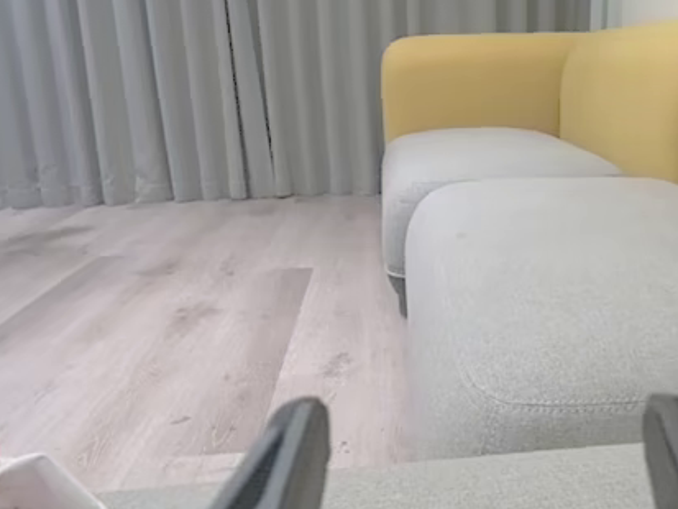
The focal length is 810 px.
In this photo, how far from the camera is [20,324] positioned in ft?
6.860

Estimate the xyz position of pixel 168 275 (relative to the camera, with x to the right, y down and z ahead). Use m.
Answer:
(-0.485, 0.067, 2.464)

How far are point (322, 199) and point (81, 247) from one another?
3.543ft

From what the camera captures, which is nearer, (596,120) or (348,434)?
(348,434)

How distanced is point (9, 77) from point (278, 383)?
104.74 inches

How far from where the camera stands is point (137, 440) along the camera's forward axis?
1.378 m

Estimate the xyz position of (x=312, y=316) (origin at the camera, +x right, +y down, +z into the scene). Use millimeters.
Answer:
(-59, 151, 1982)

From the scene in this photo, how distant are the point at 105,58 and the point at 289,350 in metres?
2.342

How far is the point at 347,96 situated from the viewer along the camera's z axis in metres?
3.673

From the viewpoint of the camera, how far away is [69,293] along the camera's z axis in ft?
7.689

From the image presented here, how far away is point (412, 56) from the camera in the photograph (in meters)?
2.834

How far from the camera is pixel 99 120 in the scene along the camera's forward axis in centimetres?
373.6

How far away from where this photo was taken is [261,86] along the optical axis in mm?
3681

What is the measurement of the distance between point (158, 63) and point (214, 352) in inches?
86.79

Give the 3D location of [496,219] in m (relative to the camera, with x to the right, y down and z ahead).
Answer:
(0.230, -0.052, 1.165)

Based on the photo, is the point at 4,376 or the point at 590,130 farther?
the point at 590,130

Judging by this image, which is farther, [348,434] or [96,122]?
[96,122]

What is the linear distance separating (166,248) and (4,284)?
536mm

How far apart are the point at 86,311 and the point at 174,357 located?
47.0 cm

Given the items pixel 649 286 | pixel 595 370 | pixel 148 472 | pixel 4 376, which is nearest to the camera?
pixel 595 370

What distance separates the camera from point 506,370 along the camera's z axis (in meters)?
0.662

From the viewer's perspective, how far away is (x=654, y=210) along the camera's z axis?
1.159m

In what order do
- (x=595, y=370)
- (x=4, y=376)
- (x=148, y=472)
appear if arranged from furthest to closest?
(x=4, y=376) > (x=148, y=472) > (x=595, y=370)
